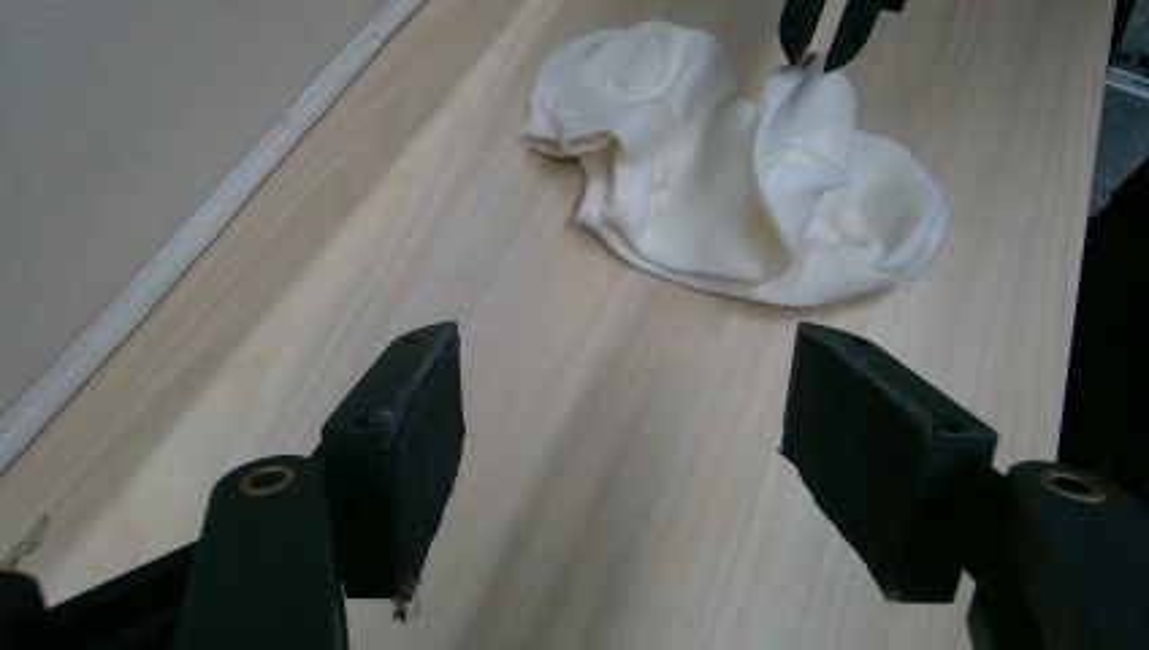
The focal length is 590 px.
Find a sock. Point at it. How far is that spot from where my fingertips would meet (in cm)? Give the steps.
Where the fingertips would meet: pixel (624, 364), depth ≈ 11.4 cm
Sock: pixel (733, 190), depth ≈ 21.0 cm
Ahead = object depth − fingertip depth = 21.0 − 11.4 = 9.6 cm
Right of the fingertips ≈ 4.7 cm
Down from the fingertips ≈ -5.6 cm
Straight-line distance = √(ahead² + right² + down²) = √(9.6² + 4.7² + (-5.6)²) = 12.1 cm
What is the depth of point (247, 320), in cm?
19.1
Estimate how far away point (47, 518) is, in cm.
16.6
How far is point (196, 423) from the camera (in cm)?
17.8
